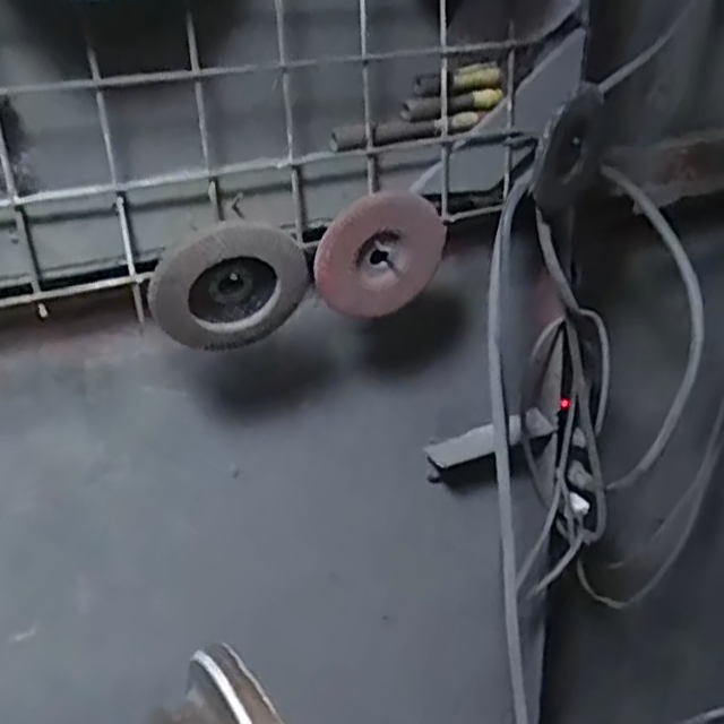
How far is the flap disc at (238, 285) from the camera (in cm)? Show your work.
Endpoints: (148, 284), (309, 284)
Physical size: about 10.0 cm
Size in pixels = 309 - 148 = 161 px
Focal length: about 770 px
Depth = focal length * physical size / size in pixels = 770 * 10.0 / 161 = 47.8 cm
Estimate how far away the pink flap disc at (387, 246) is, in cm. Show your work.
Endpoints: (315, 254), (441, 254)
Physical size: about 8.7 cm
Size in pixels = 441 - 315 = 126 px
Depth = focal length * physical size / size in pixels = 770 * 8.7 / 126 = 53.2 cm
